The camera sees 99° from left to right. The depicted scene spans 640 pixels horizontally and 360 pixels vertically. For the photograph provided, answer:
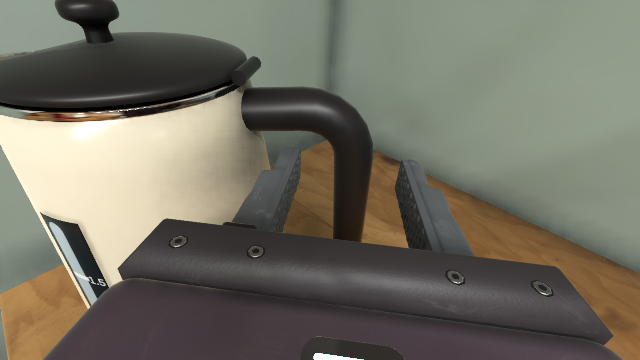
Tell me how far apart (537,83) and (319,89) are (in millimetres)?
303

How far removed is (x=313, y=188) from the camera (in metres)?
0.411

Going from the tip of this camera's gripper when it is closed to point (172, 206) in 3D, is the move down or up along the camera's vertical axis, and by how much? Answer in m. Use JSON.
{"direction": "down", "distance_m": 0.019}

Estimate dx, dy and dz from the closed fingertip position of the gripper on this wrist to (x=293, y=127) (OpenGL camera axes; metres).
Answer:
(-0.031, 0.021, 0.014)

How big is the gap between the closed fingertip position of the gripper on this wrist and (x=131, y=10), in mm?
277

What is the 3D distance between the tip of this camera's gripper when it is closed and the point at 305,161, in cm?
31.0

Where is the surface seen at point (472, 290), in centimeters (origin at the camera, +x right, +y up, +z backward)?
(3.6, -2.6, -6.6)

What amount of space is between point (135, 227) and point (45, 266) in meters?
0.304

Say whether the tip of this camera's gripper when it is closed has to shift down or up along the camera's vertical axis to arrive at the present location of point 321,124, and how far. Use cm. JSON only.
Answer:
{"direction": "up", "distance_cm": 2.2}

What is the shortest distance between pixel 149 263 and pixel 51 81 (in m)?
0.088

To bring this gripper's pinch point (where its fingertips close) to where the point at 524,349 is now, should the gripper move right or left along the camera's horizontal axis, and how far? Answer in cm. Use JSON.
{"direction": "right", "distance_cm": 2.3}

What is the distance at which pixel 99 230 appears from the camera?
0.127 m

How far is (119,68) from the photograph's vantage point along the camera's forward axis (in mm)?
112

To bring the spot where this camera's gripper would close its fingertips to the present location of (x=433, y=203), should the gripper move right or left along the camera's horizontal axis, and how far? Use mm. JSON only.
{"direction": "right", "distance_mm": 31}

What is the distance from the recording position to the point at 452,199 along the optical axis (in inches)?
16.02

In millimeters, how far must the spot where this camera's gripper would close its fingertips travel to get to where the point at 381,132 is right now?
348

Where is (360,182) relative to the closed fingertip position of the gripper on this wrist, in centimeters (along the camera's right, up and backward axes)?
(0.7, -0.8, -0.3)

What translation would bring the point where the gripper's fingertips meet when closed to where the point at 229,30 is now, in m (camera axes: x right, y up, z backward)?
(-0.130, 0.181, -0.184)

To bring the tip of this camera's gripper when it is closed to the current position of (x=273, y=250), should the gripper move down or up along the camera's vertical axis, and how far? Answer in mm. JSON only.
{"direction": "down", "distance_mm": 25}

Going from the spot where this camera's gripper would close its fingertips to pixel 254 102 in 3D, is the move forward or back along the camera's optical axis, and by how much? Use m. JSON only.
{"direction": "back", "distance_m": 0.019}
